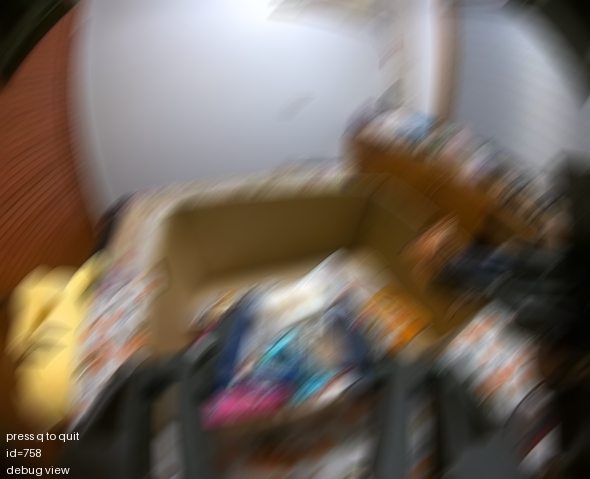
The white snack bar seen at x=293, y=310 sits 0.112 m from the camera.
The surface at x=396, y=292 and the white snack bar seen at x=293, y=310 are 0.243 m apart.
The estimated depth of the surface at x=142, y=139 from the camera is 1.412 m.
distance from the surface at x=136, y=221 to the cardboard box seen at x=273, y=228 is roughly 0.788 m
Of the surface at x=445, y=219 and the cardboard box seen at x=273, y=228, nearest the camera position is the cardboard box seen at x=273, y=228.
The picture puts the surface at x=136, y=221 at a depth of 0.778 m.
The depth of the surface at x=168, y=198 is 1.060 m.
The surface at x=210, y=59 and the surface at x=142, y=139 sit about 0.852 m from each other.
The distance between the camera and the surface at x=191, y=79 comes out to 1.286 m.
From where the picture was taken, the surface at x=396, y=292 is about 0.301 m away.
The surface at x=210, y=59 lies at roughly 1.233 m from the camera.
